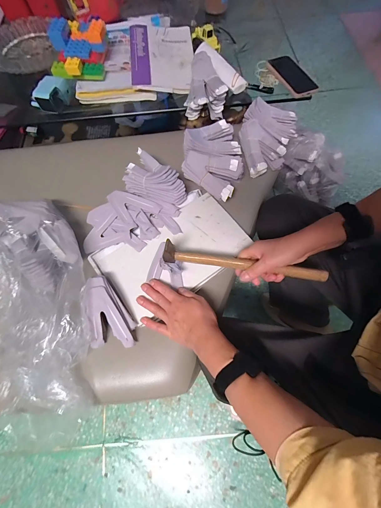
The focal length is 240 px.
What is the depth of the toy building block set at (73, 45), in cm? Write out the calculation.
Opposite edges: (91, 17), (91, 80)
Real size ≈ 16.7 cm
Apparent size = 80 − 17 = 63 px
Depth = focal length × real size ÷ apparent size = 240 × 16.7 ÷ 63 = 63.6 cm
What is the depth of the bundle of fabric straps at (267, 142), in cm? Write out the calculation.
Opposite edges: (279, 108), (250, 176)
Real size ≈ 18.3 cm
Apparent size = √((279 − 250)² + (176 − 108)²) = 74 px
Depth = focal length × real size ÷ apparent size = 240 × 18.3 ÷ 74 = 59.4 cm
